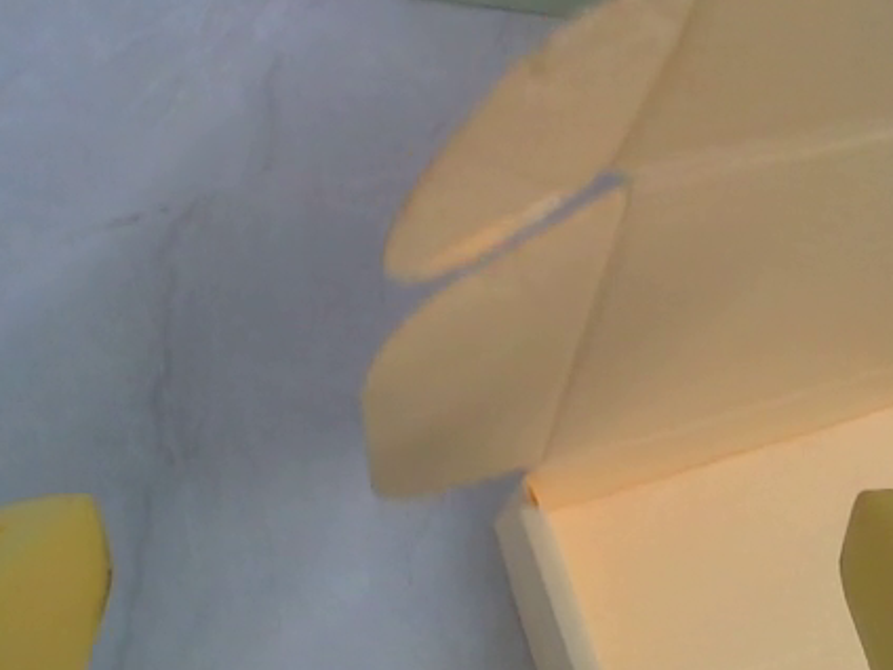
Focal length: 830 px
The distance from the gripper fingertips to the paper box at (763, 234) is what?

Roughly 5.9 cm

